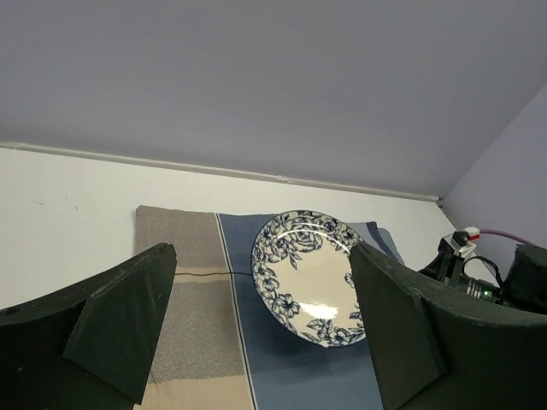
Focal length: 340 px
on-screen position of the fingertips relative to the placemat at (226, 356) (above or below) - above
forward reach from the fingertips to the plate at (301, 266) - 6.7 inches
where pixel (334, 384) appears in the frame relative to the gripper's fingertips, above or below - below
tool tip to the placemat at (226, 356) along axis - 1.9 inches
